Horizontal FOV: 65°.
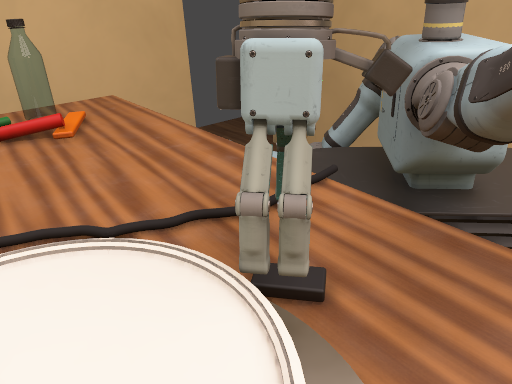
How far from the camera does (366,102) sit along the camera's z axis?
0.906 m

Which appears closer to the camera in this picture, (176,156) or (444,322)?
(444,322)

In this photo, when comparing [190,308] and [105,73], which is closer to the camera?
[190,308]

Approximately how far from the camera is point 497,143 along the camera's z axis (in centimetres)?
44.7

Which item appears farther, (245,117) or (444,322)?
(444,322)

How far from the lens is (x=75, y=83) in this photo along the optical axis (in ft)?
6.891

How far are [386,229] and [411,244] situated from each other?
0.035 m

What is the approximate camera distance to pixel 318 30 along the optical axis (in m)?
0.254

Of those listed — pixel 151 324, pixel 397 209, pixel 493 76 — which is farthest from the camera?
pixel 397 209

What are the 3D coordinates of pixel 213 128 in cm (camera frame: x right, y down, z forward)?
(-37.8, -56.5, 357.6)

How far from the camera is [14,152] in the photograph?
74.2cm

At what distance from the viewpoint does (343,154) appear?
900 millimetres

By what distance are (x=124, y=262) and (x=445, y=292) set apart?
267mm

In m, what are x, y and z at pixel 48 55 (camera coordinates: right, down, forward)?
(-1.024, -0.673, 1.984)

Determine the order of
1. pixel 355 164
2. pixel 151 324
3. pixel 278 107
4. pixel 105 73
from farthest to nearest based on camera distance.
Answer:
pixel 105 73, pixel 355 164, pixel 278 107, pixel 151 324

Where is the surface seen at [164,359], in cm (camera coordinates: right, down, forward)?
(-4.4, 8.1, 19.3)

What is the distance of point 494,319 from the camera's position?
317 mm

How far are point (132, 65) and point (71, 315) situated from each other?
2253 mm

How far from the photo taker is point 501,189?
2.329 feet

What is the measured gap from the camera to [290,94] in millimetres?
251

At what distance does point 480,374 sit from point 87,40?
225.7 centimetres

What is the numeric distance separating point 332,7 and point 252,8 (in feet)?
0.173

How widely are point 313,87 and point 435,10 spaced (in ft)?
1.709
